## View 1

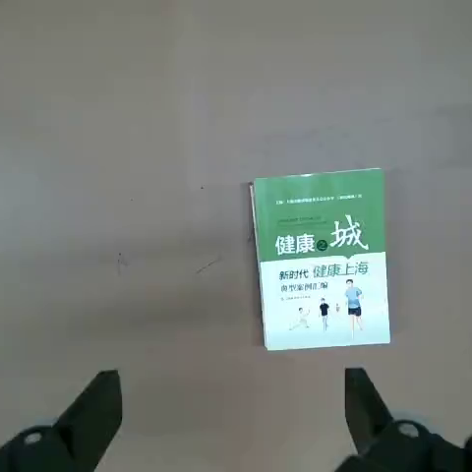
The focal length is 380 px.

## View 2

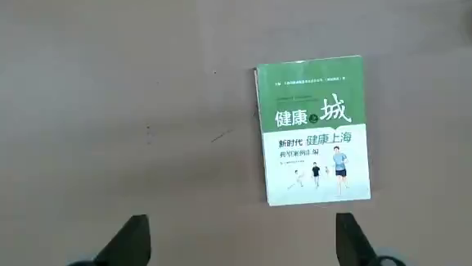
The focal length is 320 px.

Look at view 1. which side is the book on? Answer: Right
